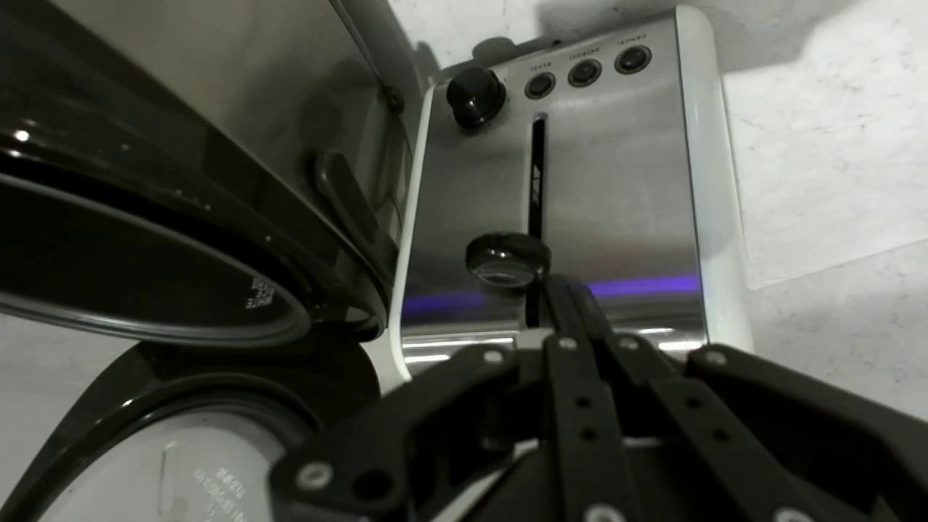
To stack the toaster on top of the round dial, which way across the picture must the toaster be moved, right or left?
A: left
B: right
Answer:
A
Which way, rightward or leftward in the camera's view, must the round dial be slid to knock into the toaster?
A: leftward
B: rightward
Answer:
B
